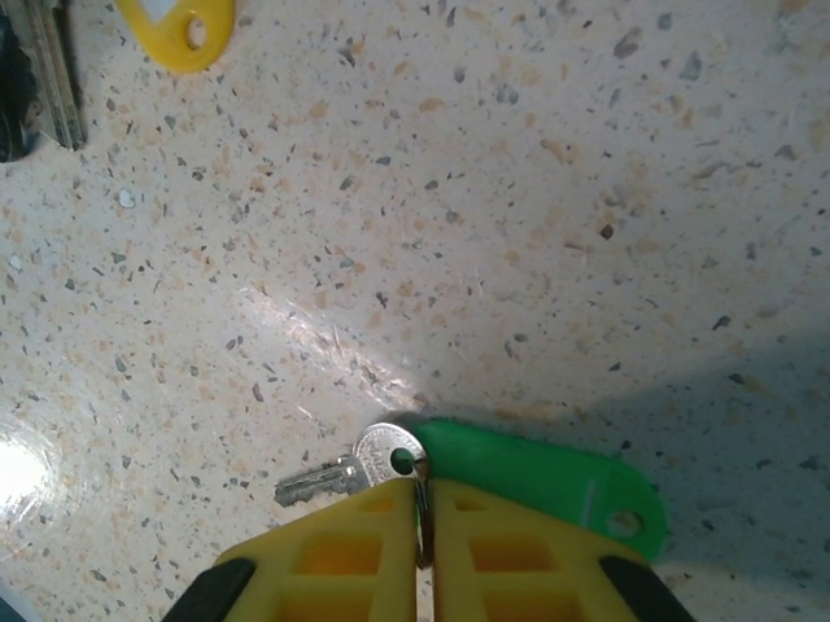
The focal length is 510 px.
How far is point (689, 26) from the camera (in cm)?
7.2
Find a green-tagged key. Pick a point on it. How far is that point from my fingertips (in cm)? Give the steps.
Where the fingertips would meet: at (424, 504), depth ≈ 9.3 cm
Green-tagged key: at (592, 491), depth ≈ 8.4 cm
Ahead = object depth − fingertip depth = 8.4 − 9.3 = -0.9 cm
Right of the fingertips ≈ 2.8 cm
Down from the fingertips ≈ -0.5 cm
Straight-line distance = √(ahead² + right² + down²) = √((-0.9)² + 2.8² + (-0.5)²) = 3.0 cm
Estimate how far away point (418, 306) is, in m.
0.09
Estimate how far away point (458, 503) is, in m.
0.08
